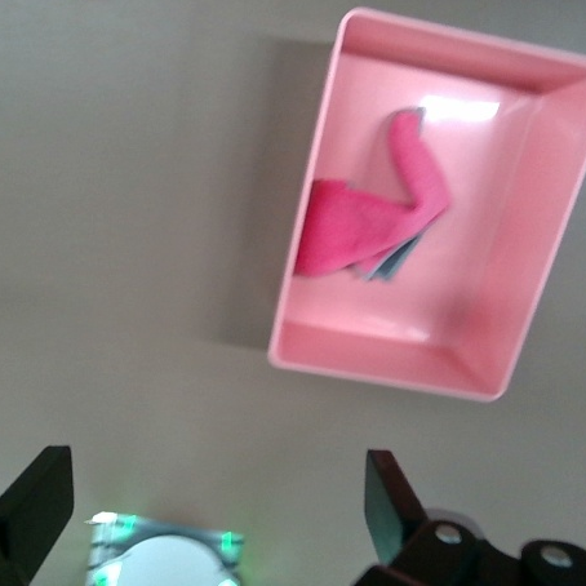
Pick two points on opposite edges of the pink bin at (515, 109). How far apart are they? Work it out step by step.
True size ≈ 32.4 cm
Opposite edges: (406, 387), (482, 35)
Apparent size = √((482 - 406)² + (387 - 35)²) = 360 px
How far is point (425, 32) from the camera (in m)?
0.413
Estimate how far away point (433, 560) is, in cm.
9.5
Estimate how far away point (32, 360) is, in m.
0.594
